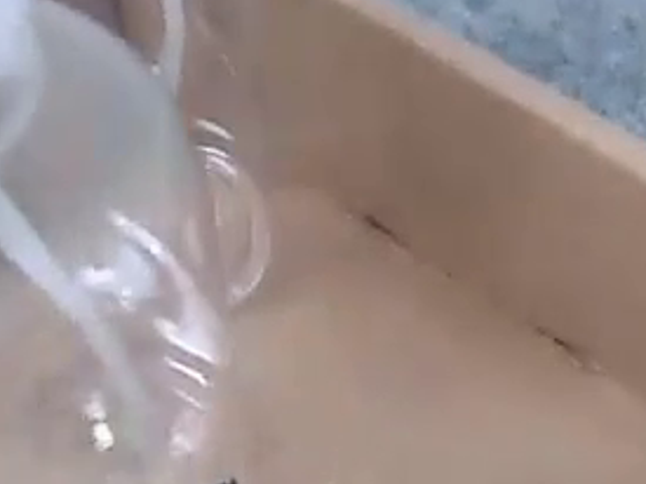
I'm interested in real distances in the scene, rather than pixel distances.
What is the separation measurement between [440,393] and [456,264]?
0.03m

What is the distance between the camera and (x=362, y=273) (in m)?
0.20

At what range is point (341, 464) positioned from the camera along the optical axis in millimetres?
184

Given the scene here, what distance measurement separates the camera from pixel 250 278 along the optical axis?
203mm

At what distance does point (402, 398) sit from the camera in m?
0.19

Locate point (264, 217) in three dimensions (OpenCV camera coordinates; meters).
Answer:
(-0.011, -0.005, 0.209)

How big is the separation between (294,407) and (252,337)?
0.053ft

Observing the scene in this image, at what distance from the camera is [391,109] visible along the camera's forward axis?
0.17m

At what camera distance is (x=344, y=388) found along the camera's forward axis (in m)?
0.19

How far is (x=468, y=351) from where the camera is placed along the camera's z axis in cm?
19.5

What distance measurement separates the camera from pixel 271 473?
0.18 meters

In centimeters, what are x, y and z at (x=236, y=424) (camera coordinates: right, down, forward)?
(-1.6, 3.2, 18.7)

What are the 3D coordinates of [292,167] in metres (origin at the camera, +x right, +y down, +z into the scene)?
(-0.006, -0.014, 0.210)

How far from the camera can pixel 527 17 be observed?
23.7 cm
